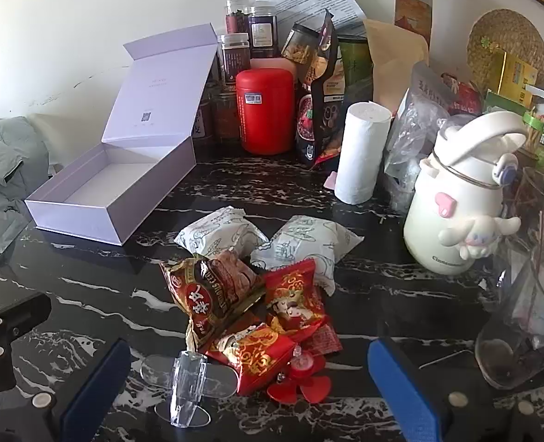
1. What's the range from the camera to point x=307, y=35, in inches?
19.0 inches
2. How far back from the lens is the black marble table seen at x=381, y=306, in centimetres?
25.4 centimetres
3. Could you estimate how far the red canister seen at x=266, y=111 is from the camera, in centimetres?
46.6 centimetres
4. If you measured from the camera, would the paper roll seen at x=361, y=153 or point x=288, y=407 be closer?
point x=288, y=407
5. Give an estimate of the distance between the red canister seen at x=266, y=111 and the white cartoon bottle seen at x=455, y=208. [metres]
0.347 metres
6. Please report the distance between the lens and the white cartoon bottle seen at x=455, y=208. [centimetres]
22.3 centimetres
